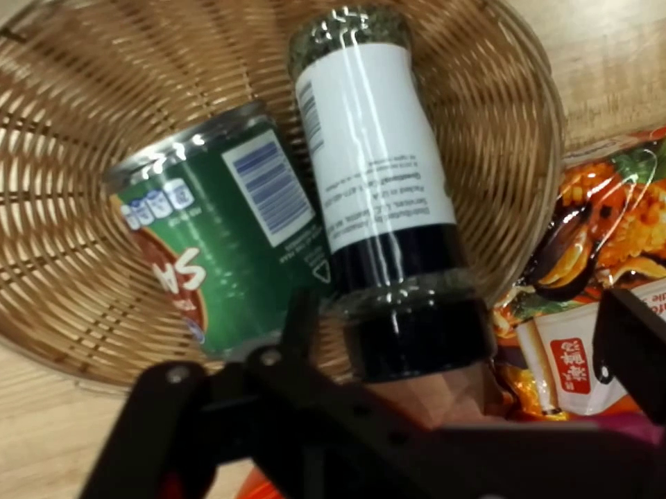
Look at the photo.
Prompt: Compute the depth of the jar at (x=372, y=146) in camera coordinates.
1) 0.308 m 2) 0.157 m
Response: 2

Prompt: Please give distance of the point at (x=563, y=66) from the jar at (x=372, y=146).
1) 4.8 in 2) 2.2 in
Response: 1

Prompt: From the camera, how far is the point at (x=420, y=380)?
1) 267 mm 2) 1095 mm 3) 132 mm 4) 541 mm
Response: 1

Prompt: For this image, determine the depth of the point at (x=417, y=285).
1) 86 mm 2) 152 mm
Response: 2

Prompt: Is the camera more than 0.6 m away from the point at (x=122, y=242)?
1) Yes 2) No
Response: 2

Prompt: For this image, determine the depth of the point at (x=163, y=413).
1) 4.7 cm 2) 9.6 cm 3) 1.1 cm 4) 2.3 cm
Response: 2

